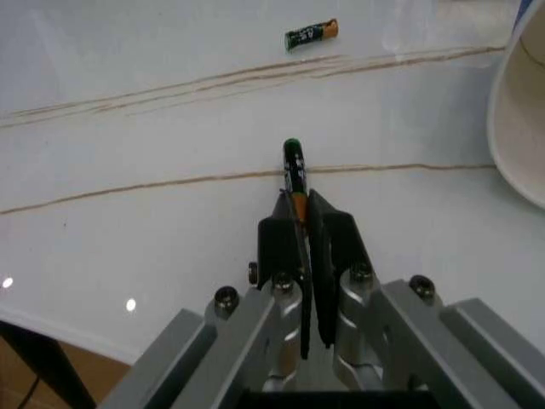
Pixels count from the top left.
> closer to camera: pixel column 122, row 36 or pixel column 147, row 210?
pixel column 147, row 210
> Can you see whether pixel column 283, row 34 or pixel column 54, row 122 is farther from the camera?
pixel column 283, row 34
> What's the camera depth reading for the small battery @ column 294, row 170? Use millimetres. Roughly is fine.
143
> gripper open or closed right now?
It's closed on a small object.
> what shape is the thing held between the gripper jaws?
It's a small cylinder.
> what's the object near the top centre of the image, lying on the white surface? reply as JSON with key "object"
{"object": "battery"}
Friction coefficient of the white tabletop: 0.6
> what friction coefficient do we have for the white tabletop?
The tabletop's friction coefficient is 0.6.
